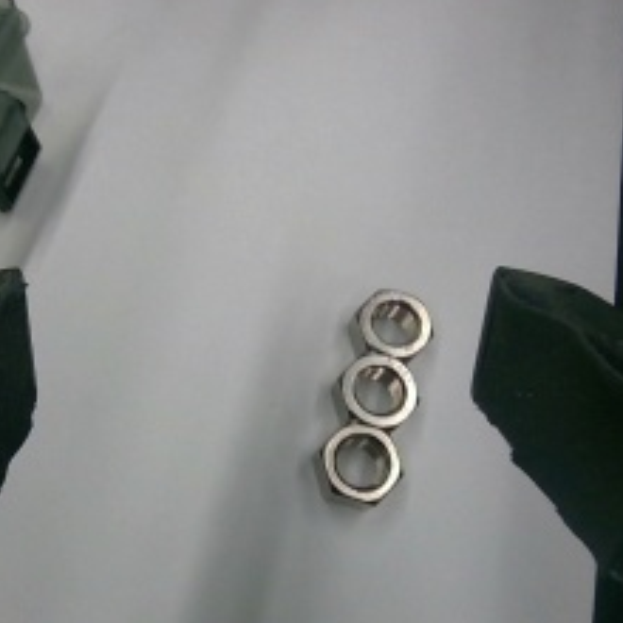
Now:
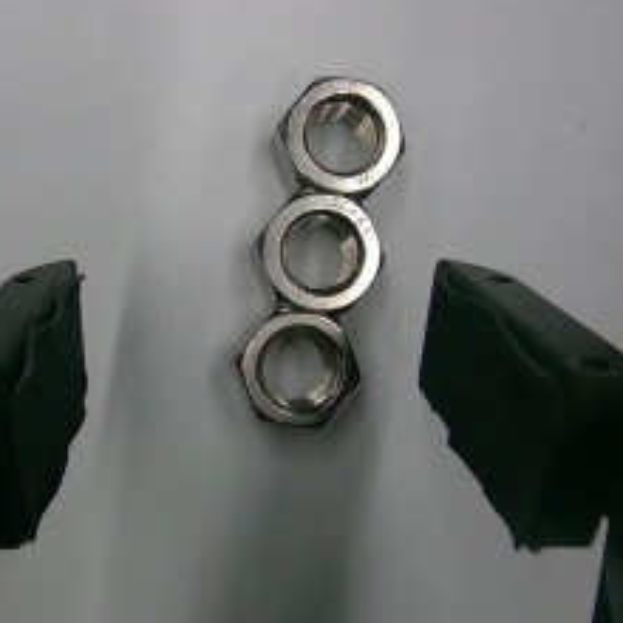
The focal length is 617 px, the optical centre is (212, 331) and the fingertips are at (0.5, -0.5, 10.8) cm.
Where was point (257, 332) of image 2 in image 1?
[335, 434]
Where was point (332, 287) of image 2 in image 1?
[385, 412]
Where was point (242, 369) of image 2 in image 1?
[323, 458]
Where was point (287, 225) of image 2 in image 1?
[358, 371]
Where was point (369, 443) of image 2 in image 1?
[409, 527]
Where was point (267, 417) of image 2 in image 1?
[339, 492]
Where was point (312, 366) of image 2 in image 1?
[371, 464]
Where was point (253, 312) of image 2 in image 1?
[331, 427]
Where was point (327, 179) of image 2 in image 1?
[383, 347]
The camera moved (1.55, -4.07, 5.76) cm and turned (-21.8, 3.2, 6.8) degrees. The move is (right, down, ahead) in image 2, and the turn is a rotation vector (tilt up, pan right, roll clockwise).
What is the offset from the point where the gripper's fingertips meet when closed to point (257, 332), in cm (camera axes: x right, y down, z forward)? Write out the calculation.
Same point in image 1: (335, 434)
Lens distortion: small
With the camera's turn undone = (335, 434) rotated by (21.8, -3.2, -6.8) degrees = (298, 183)
Parallax in y = 183 - 332 = -149 px
Pixels from centre = 183 - 331 = -148 px
Depth = (focal length * move down - pixels from centre * move ahead) / parallax = (617 * (-4.07) - (-148) * 5.76) / (-149) = (-2511.19 - (-852.48)) / (-149) = -1658.71 / (-149) = 11.1 cm
Right of the camera = (x - centre x) * depth / focal length = (257 - 212) * 11.1 / 617 = 0.8 cm
Down from the camera = (y - centre y) * depth / focal length = (332 - 331) * 11.1 / 617 = 0.0 cm
From the fingertips = (right, down, depth) - fingertips = (0.8, 0.0, 11.1) - (0.5, -0.5, 10.8) = (0.3, 0.5, 0.3) cm
Between the fingers? yes
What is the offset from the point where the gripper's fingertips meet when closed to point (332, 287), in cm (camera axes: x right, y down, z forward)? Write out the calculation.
Same point in image 1: (385, 412)
Lens distortion: small
With the camera's turn undone = (385, 412) rotated by (21.8, -3.2, -6.8) degrees = (347, 155)
Parallax in y = 155 - 287 = -132 px
Pixels from centre = 155 - 331 = -176 px
Depth = (focal length * move down - pixels from centre * move ahead) / parallax = (617 * (-4.07) - (-176) * 5.76) / (-132) = (-2511.19 - (-1013.76)) / (-132) = -1497.43 / (-132) = 11.3 cm
Right of the camera = (x - centre x) * depth / focal length = (332 - 212) * 11.3 / 617 = 2.2 cm
Down from the camera = (y - centre y) * depth / focal length = (287 - 331) * 11.3 / 617 = -0.8 cm
From the fingertips = (right, down, depth) - fingertips = (2.2, -0.8, 11.3) - (0.5, -0.5, 10.8) = (1.7, -0.3, 0.5) cm
Between the fingers? maybe
